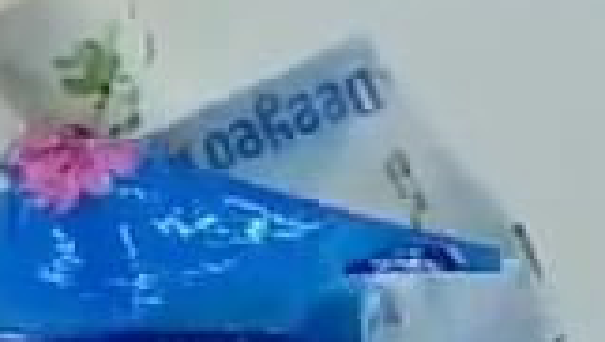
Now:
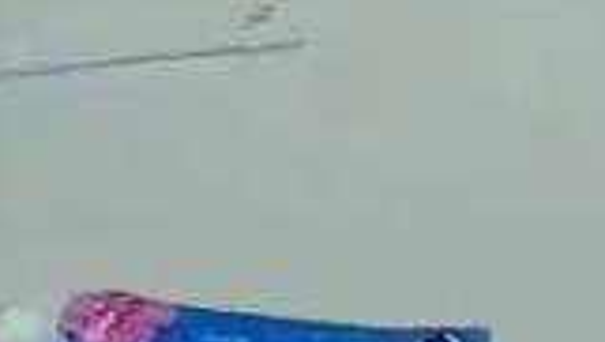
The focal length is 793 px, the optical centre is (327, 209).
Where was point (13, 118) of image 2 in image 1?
out of view
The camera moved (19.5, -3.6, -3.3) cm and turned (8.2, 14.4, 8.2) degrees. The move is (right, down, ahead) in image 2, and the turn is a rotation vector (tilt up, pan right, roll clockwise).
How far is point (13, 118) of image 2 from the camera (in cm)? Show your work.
Match in image 1: out of view, so can't triangulate
Depth by eye ≈ 39.3 cm
